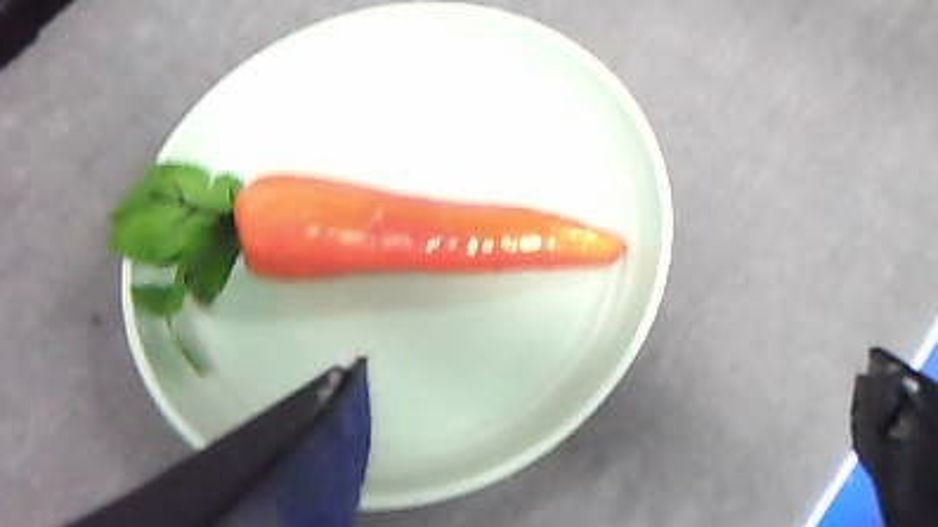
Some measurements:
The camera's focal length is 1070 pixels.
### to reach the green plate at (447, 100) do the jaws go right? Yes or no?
no

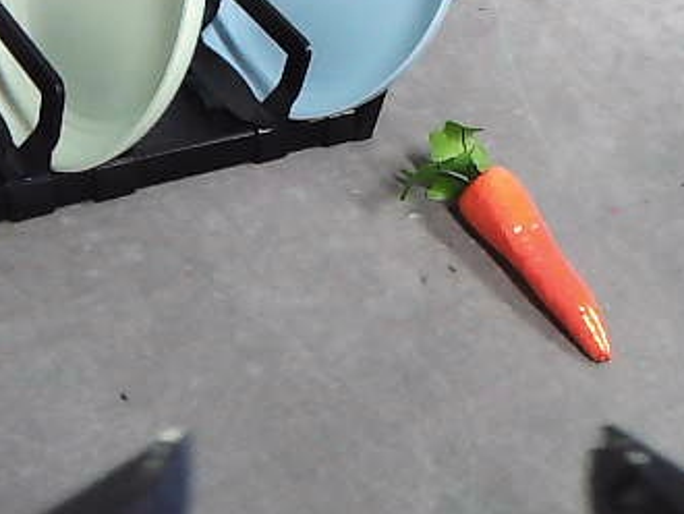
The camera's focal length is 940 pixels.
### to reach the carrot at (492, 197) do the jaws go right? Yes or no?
yes

